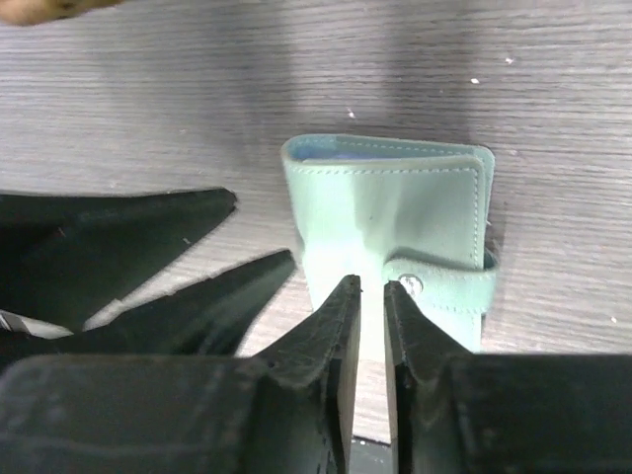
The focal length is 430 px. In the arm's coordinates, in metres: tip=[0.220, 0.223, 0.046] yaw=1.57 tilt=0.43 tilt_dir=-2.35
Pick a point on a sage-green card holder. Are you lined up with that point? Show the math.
Sage-green card holder: pixel (390, 197)
Going straight down, the gripper lands at: (384, 261)
Offset right in the picture ≈ 0.002 m
Offset up in the picture ≈ 0.029 m
Picture right, in the arm's axes = (cos(yaw), sin(yaw)) = (cos(1.57), sin(1.57)) = (0.001, 1.000)
Picture up, in the arm's axes = (-sin(yaw), cos(yaw)) = (-1.000, 0.001)
Move = offset right * picture right + offset up * picture up = 0.002 * (0.001, 1.000) + 0.029 * (-1.000, 0.001) = (-0.029, 0.002) m
Goal = tip + move = (0.220, 0.223) + (-0.029, 0.002) = (0.191, 0.225) m
Length of the move = sqrt((-0.029)^2 + 0.002^2) = 0.029 m
Lined up (within 0.02 m)? 0.029 >= 0.02, so no
